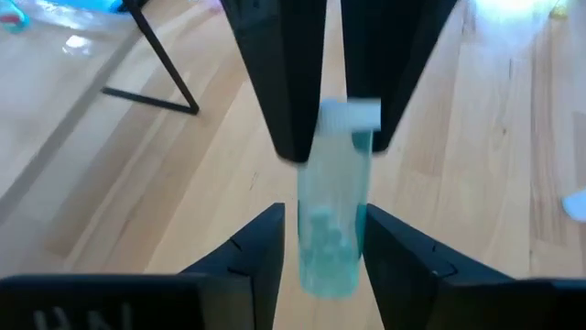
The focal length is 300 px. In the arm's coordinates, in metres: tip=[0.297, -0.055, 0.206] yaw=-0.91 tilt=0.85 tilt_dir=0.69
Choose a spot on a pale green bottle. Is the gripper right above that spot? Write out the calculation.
Pale green bottle: pixel (331, 225)
Spot straight below the gripper: (323, 219)
Error right in the picture ≈ 0.002 m
Error up in the picture ≈ -0.008 m
Picture right, in the arm's axes = (cos(yaw), sin(yaw)) = (cos(-0.91), sin(-0.91)) = (0.614, -0.790)
Picture up, in the arm's axes = (-sin(yaw), cos(yaw)) = (0.790, 0.614)
Move = error right × picture right + error up × picture up = 0.002 × (0.614, -0.790) + (-0.008) × (0.790, 0.614) = (-0.005, -0.006) m
Target = tip + move = (0.297, -0.055) + (-0.005, -0.006) = (0.292, -0.061) m
Distance to move = √((-0.005)² + (-0.006)²) = 0.008 m
Lined up (within 0.02 m)? 0.008 < 0.02, so yes
